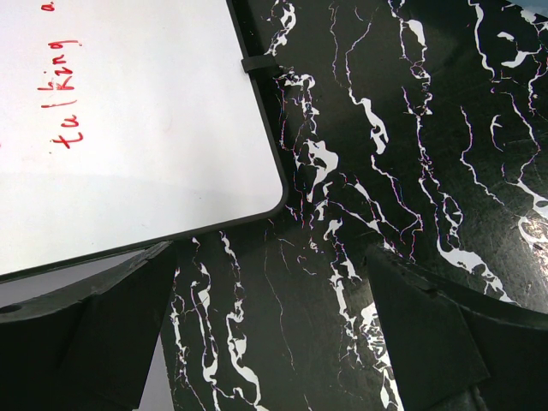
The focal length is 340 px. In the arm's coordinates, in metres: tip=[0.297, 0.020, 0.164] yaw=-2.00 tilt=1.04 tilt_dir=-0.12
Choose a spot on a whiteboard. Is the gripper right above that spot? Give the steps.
Whiteboard: pixel (138, 150)
Where the gripper would land: (353, 248)
Error right in the image ≈ -0.153 m
Error up in the image ≈ 0.078 m
Image right, in the arm's axes = (cos(yaw), sin(yaw)) = (cos(-2.00), sin(-2.00)) = (-0.416, -0.909)
Image up, in the arm's axes = (-sin(yaw), cos(yaw)) = (0.909, -0.416)
Move = error right × image right + error up × image up = -0.153 × (-0.416, -0.909) + 0.078 × (0.909, -0.416) = (0.135, 0.107) m
Goal = tip + move = (0.297, 0.020) + (0.135, 0.107) = (0.432, 0.127) m
Length of the move = √(0.135² + 0.107²) = 0.172 m
Lined up (within 0.02 m)? 0.172 ≥ 0.02, so no
